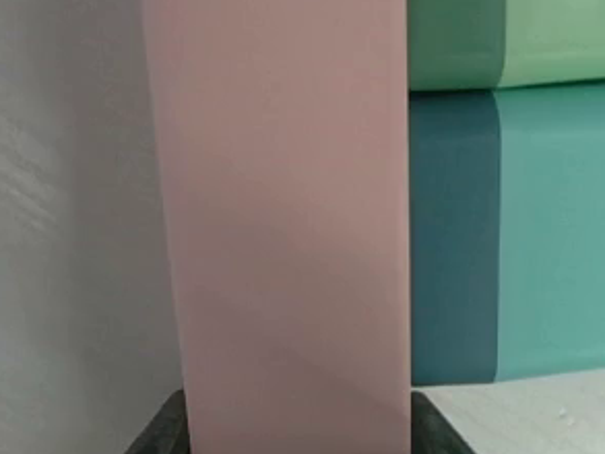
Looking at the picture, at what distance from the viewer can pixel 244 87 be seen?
92 mm

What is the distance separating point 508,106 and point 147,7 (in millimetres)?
47

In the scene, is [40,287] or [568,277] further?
[40,287]

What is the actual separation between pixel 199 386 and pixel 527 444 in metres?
0.080

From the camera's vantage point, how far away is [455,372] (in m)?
0.120

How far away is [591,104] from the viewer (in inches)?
4.47

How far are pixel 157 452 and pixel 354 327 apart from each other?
0.099ft

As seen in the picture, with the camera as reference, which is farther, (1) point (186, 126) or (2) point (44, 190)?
(2) point (44, 190)

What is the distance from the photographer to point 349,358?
10.1 cm

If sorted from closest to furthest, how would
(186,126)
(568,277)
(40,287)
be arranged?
(186,126)
(568,277)
(40,287)

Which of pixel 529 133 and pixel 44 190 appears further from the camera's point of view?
pixel 44 190

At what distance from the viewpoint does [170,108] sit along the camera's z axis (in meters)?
0.093

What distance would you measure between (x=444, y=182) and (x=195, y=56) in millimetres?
36

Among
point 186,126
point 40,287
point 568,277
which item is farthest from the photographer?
point 40,287

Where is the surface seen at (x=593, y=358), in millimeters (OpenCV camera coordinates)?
(40, 18, 122)

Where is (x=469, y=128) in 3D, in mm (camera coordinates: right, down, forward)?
(21, -12, 110)

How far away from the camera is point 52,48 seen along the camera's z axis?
13.0 cm

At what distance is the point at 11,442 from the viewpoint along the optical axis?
0.146 metres

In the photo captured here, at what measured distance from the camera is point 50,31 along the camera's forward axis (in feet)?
0.424

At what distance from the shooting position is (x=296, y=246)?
0.097 m

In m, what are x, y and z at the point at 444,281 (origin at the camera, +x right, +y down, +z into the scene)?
(0.018, 0.007, 0.114)

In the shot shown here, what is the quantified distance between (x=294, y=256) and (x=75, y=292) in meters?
0.056
